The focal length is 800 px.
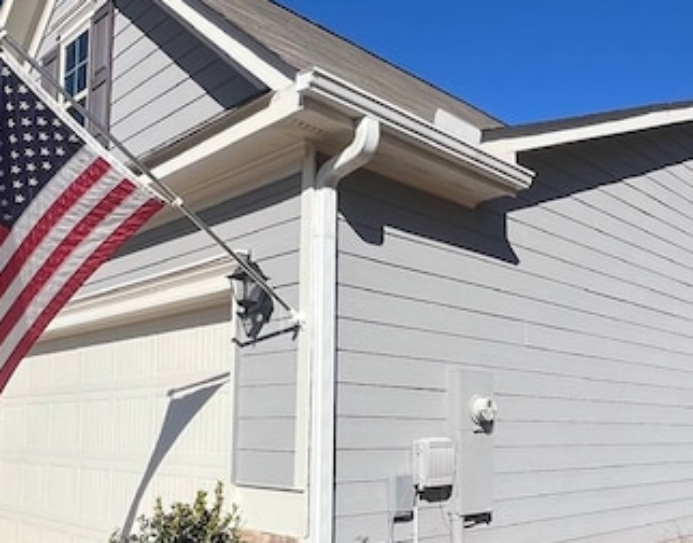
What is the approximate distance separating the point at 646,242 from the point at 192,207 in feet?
15.6

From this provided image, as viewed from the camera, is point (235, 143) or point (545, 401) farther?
point (545, 401)

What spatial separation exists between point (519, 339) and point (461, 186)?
1.48 m

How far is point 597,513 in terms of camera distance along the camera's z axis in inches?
278

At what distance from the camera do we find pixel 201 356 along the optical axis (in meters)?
6.10

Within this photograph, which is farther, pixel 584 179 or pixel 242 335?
pixel 584 179

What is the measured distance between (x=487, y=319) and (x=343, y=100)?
2274 mm

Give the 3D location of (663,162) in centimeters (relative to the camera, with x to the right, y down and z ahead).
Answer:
(351, -120, 871)

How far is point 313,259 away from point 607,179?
3.96 meters

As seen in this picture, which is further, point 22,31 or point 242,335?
point 22,31

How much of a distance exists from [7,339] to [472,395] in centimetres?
321

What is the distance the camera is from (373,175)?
17.7 ft

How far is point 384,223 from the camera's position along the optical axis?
5432 millimetres

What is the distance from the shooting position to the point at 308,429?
190 inches

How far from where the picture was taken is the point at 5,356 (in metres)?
5.38

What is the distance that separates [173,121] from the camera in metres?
6.44

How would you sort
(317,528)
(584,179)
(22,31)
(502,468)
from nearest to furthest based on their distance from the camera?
(317,528) → (502,468) → (584,179) → (22,31)

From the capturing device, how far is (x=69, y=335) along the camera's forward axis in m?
7.99

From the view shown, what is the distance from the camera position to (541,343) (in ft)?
21.8

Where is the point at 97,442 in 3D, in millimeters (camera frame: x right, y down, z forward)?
(-2240, 1552, 7273)

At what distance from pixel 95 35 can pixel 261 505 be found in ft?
16.3

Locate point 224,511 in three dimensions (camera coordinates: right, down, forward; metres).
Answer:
(-0.84, 1.66, 5.51)

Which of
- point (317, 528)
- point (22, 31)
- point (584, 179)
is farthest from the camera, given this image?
point (22, 31)
